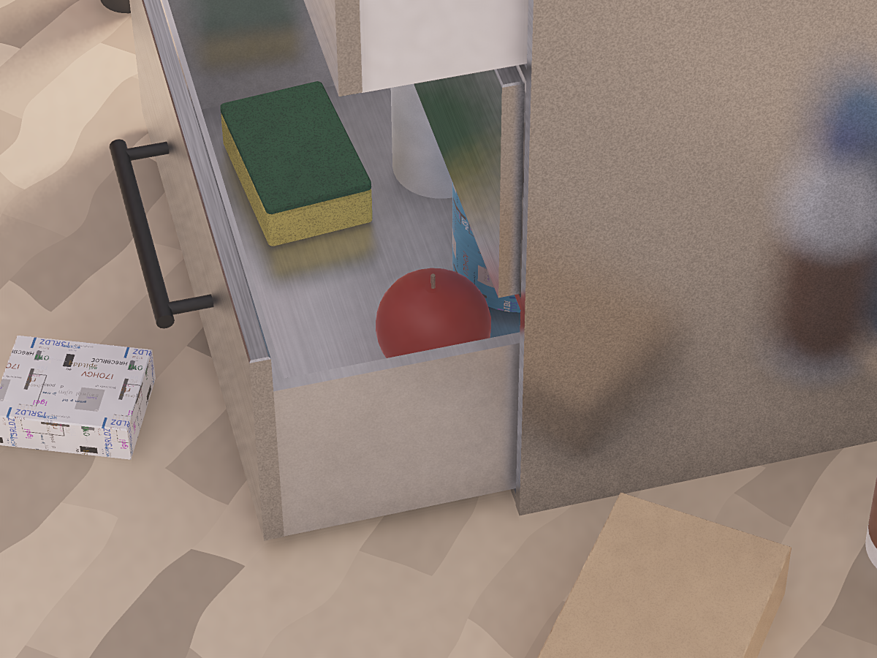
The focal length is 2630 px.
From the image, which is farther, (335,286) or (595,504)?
(335,286)

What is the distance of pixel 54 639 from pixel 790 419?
0.45m

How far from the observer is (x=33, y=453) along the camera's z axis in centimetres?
158.5

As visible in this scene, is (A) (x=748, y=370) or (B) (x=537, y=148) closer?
(B) (x=537, y=148)

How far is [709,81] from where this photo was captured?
1339 millimetres

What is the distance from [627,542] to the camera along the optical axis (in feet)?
4.85

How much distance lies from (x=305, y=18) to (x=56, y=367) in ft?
1.03

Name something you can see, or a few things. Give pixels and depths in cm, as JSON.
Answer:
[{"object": "sponge", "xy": [296, 163], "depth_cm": 169.5}]

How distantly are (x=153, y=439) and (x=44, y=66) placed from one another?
0.36 metres

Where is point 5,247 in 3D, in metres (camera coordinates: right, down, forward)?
(-0.281, -0.053, 1.708)

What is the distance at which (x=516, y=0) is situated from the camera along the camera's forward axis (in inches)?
50.65

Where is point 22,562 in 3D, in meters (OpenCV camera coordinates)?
(-0.242, 0.136, 1.527)

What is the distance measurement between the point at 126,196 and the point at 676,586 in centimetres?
42.2

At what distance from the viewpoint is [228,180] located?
173.5 centimetres

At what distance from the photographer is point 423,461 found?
4.968 ft

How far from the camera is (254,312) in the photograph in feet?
4.73

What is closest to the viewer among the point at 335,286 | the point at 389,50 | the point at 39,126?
the point at 389,50

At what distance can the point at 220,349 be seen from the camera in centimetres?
156.2
